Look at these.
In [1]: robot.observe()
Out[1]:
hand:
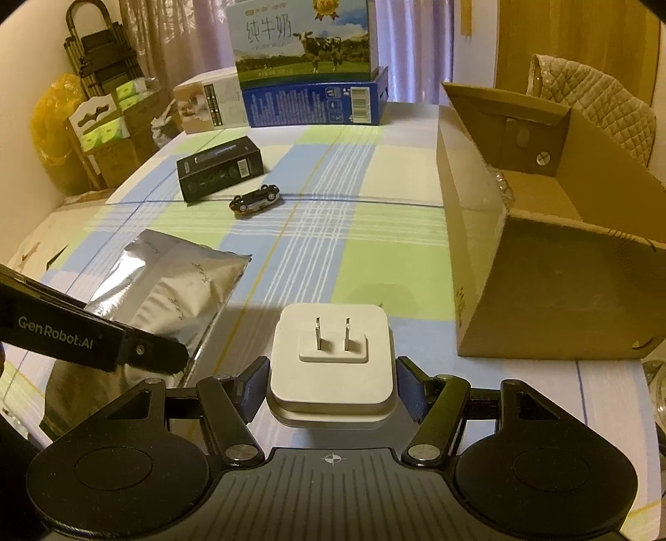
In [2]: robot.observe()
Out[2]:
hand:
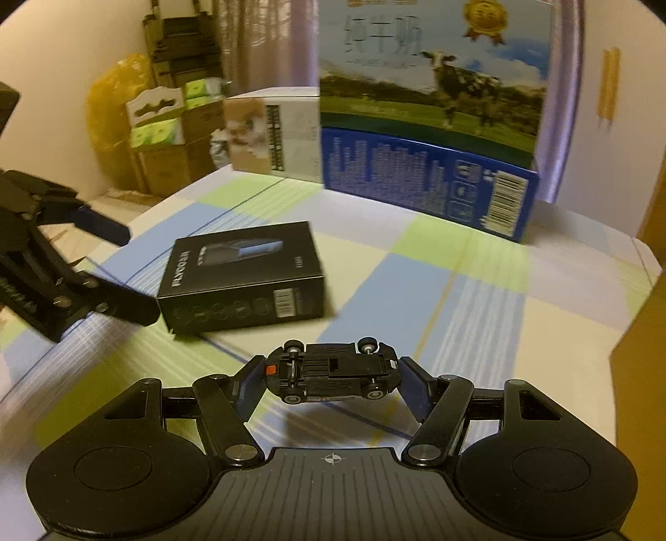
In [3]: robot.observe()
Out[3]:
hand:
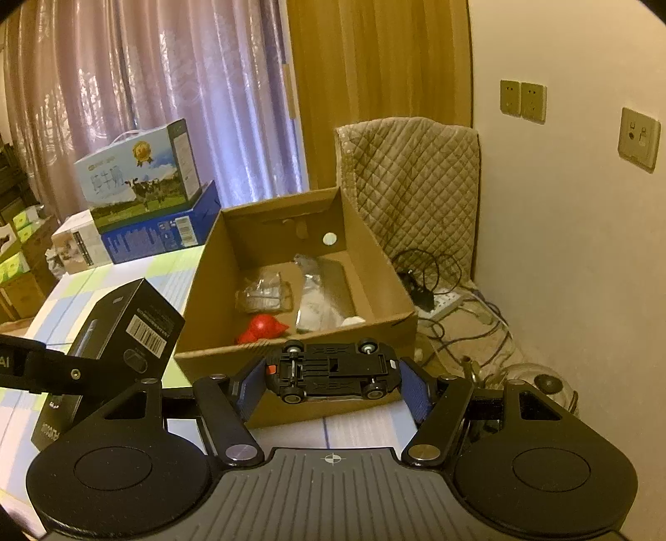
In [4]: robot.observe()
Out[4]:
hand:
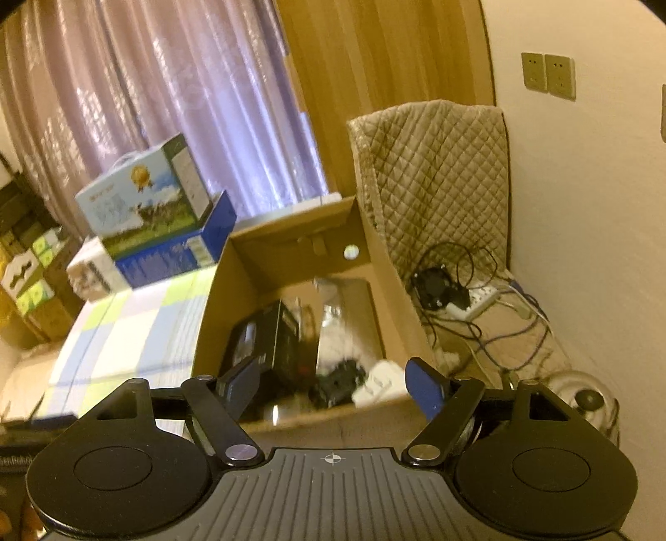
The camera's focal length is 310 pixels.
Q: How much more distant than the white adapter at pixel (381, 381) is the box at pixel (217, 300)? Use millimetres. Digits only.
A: 67
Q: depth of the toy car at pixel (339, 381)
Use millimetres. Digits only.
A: 331
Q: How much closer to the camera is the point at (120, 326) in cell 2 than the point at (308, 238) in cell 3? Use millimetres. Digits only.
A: 323
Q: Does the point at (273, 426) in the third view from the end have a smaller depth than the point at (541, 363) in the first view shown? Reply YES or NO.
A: YES
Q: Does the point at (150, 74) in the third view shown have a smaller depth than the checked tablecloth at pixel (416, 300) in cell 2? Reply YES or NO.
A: NO
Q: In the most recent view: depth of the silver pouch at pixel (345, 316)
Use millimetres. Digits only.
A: 395
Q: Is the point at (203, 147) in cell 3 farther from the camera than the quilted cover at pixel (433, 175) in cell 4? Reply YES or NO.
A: YES
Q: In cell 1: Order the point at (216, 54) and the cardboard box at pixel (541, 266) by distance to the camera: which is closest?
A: cardboard box at pixel (541, 266)
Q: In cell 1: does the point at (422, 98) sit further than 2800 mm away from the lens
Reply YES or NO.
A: NO
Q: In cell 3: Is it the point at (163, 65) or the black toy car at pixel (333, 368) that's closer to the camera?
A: black toy car at pixel (333, 368)
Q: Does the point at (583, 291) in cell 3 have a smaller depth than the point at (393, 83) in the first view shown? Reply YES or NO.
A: YES
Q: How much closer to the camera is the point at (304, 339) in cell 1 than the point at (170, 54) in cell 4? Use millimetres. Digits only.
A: 936
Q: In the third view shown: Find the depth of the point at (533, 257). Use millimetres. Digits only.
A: 663
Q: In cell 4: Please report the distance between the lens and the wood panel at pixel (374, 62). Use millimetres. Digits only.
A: 588
